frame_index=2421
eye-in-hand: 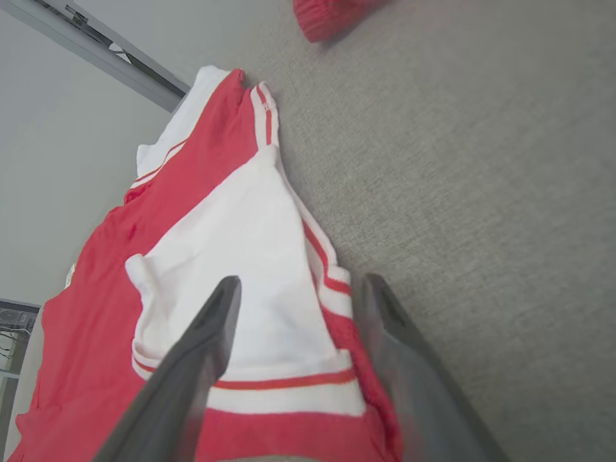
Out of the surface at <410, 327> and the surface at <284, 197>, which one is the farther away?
the surface at <284, 197>
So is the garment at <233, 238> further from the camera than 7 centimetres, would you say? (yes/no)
yes
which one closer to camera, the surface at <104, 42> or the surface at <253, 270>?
the surface at <253, 270>
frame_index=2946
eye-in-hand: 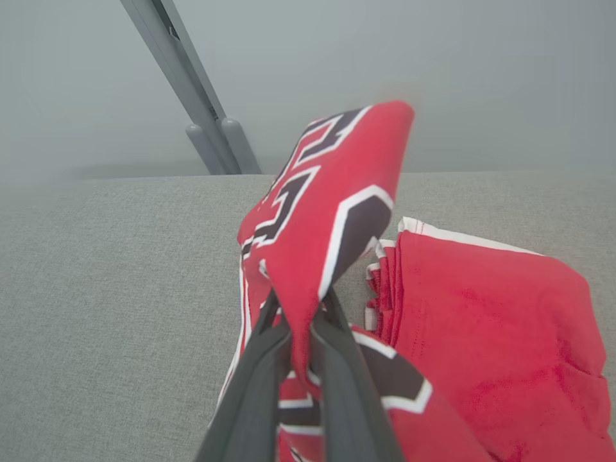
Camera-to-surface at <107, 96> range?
roughly 55.8 centimetres
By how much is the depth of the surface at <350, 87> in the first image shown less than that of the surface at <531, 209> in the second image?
15.9 centimetres
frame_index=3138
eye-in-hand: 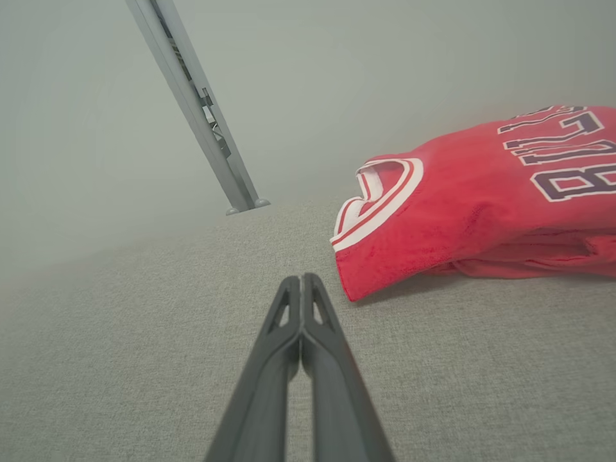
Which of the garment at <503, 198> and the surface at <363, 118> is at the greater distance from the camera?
the surface at <363, 118>
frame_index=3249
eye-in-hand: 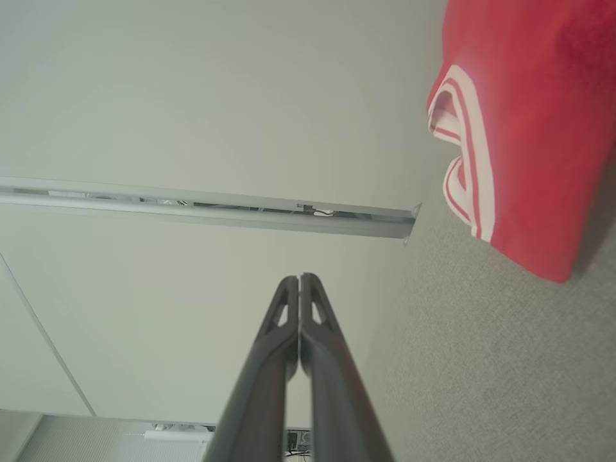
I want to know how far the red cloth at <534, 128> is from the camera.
roughly 13.6 centimetres
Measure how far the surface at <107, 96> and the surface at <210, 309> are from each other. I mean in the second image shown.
roughly 50.8 centimetres
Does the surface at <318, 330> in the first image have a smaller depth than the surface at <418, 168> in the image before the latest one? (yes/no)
yes
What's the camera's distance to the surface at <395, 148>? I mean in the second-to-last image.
roughly 64.8 centimetres
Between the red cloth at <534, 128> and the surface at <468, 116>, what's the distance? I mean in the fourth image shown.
roughly 4.6 centimetres
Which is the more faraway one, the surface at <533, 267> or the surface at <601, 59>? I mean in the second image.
the surface at <601, 59>
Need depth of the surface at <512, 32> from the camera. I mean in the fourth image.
roughly 13.7 centimetres
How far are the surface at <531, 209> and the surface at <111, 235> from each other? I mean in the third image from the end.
roughly 44.0 centimetres
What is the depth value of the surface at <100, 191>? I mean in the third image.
roughly 72.7 centimetres
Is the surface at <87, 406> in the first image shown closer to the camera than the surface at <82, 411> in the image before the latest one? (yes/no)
yes
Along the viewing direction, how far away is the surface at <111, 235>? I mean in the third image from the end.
roughly 35.1 centimetres
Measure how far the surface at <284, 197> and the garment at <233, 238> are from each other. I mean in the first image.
roughly 3.4 centimetres
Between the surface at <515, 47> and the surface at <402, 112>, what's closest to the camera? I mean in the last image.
the surface at <515, 47>
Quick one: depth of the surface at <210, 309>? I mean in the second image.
roughly 27.9 centimetres
